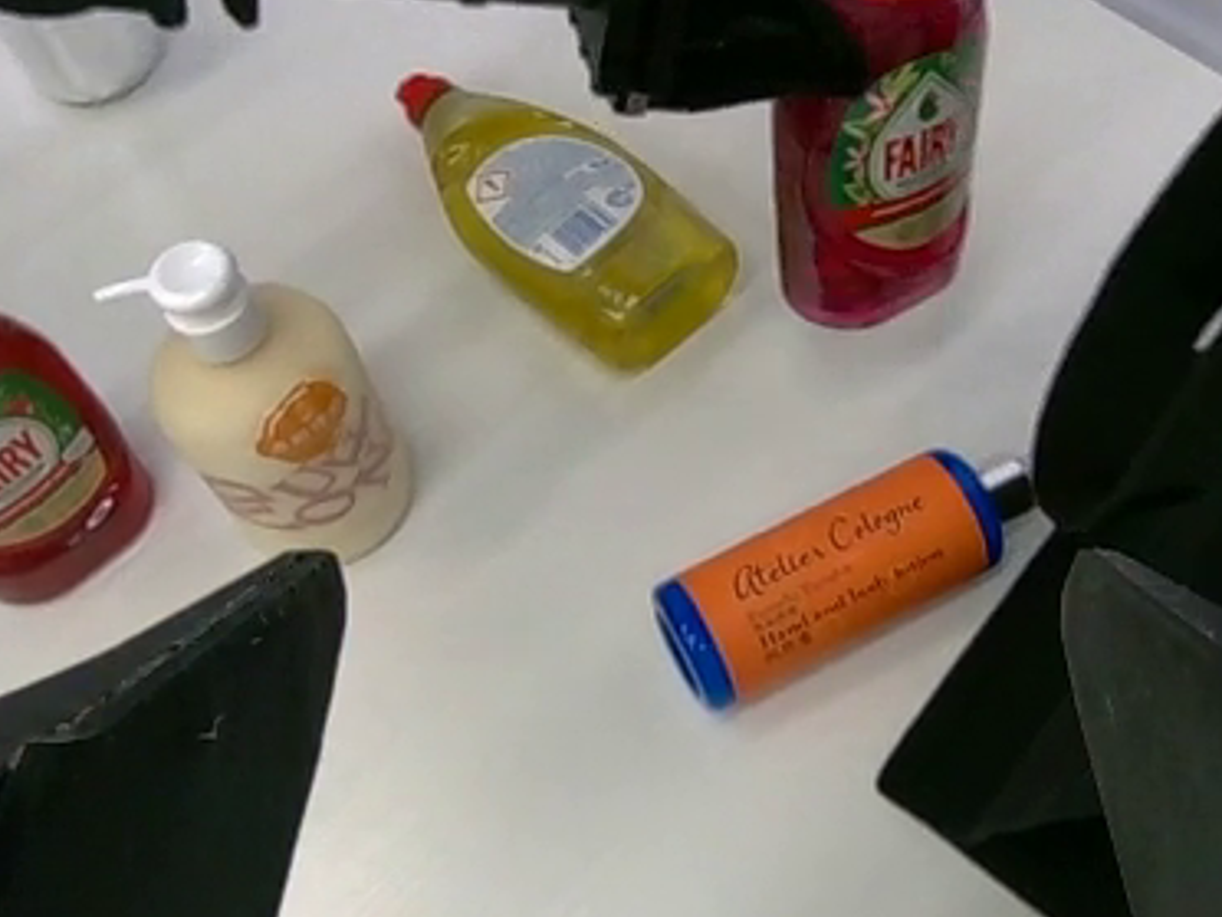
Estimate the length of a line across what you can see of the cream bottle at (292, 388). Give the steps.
True span ≈ 7.4 cm
Endpoints: (174, 448), (356, 357)
Apparent span = √((356 − 174)² + (448 − 357)²) = 203 px
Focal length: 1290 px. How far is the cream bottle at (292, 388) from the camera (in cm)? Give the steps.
Depth = focal length × true span ÷ apparent span = 1290 × 7.4 ÷ 203 = 47.0 cm
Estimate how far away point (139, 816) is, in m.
0.099
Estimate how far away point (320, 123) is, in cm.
69.8
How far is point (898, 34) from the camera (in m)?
0.423
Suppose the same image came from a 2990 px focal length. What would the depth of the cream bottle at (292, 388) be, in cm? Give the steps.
Depth = focal length × true span ÷ apparent span = 2990 × 7.4 ÷ 203 = 109.0 cm
